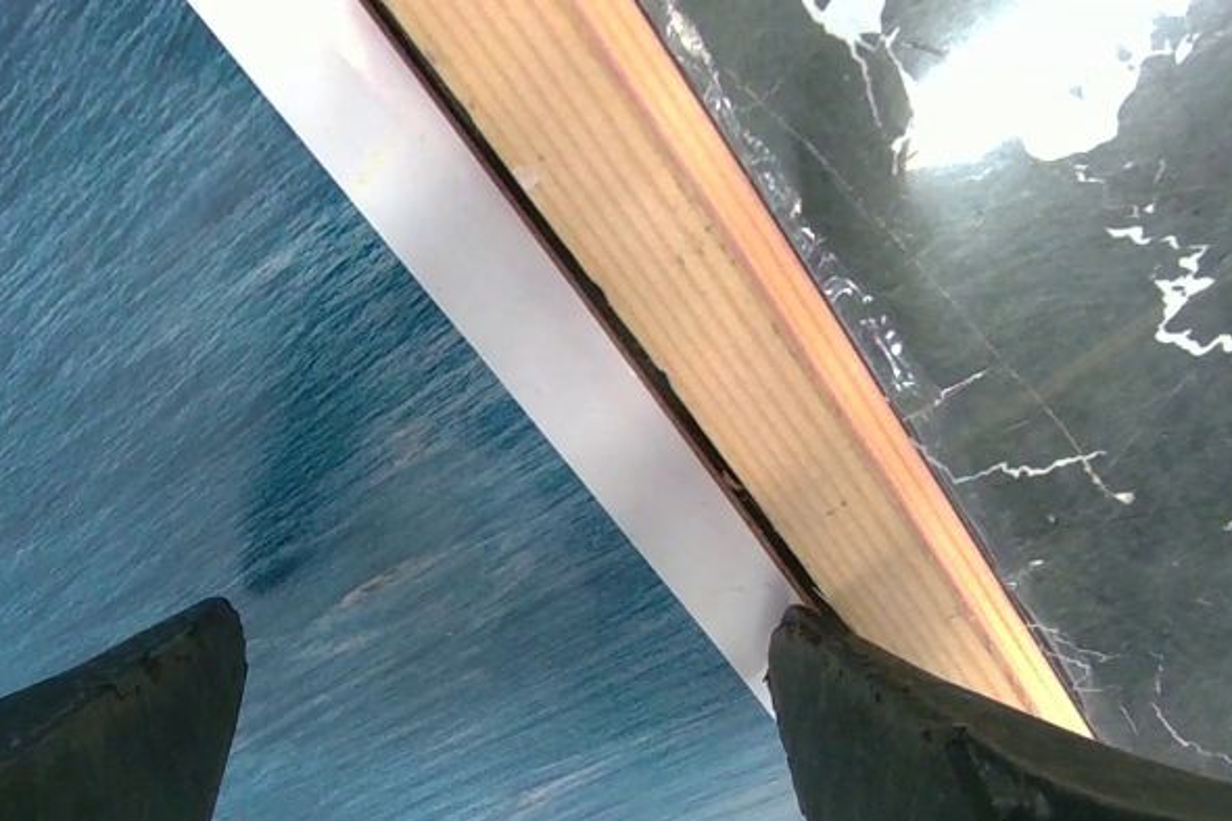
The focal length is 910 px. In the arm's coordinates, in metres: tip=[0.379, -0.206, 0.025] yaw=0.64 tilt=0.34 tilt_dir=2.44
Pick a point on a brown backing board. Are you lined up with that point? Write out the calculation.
Brown backing board: at (556, 78)
Spot straight below the gripper: (506, 605)
Error right in the image: about 0.007 m
Error up in the image: about 0.081 m
Image right, in the arm's axes = (cos(yaw), sin(yaw)) = (cos(0.64), sin(0.64)) = (0.802, 0.597)
Image up, in the arm's axes = (-sin(yaw), cos(yaw)) = (-0.597, 0.802)
Move = error right * image right + error up * image up = 0.007 * (0.802, 0.597) + 0.081 * (-0.597, 0.802) = (-0.043, 0.069) m
Target = tip + move = (0.379, -0.206) + (-0.043, 0.069) = (0.336, -0.137) m
Length of the move = sqrt((-0.043)^2 + 0.069^2) = 0.081 m
Lined up (within 0.02 m)? 0.081 >= 0.02, so no
